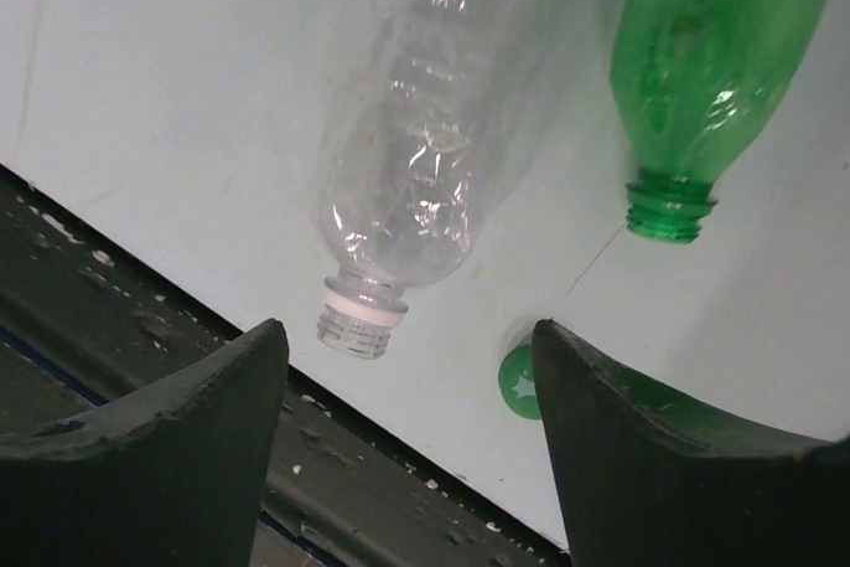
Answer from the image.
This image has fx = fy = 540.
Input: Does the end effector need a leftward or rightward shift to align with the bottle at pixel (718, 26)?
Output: right
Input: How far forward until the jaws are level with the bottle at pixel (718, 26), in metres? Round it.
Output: 0.08 m
